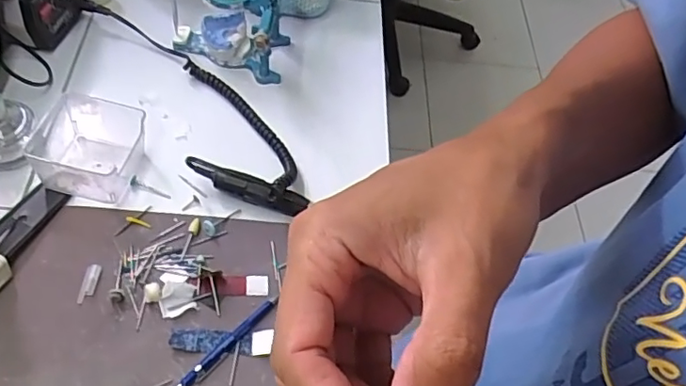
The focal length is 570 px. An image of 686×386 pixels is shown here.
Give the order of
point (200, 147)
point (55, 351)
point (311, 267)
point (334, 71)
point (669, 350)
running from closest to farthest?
point (311, 267)
point (669, 350)
point (55, 351)
point (200, 147)
point (334, 71)

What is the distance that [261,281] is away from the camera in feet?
1.851

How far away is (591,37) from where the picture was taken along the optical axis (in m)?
0.353

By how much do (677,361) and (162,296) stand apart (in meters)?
0.441

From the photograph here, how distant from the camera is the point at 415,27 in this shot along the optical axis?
6.214 feet

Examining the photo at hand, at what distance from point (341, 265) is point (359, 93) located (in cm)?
56.2

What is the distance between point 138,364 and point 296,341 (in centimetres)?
38.6

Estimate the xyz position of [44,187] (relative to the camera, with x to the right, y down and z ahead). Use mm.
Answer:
(-317, -5, 578)

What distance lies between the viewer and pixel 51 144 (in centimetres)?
62.5

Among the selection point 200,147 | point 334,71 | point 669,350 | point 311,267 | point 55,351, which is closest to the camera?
point 311,267

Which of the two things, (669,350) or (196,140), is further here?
(196,140)

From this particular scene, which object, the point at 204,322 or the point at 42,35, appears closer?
the point at 204,322

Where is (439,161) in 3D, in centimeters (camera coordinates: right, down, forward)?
(3.4, -1.1, 20.4)

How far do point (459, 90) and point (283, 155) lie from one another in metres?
1.454

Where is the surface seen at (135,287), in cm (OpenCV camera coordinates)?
(-20.3, 9.2, 53.9)

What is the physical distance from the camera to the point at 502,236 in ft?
0.598

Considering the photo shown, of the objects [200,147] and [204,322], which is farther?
[200,147]

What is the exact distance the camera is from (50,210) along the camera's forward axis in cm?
57.0

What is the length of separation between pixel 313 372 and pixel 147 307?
1.317 ft

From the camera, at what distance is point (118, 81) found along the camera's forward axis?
0.686 meters

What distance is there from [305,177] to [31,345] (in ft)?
1.090

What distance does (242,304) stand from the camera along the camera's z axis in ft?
1.814

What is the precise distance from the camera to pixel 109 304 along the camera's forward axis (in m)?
0.527
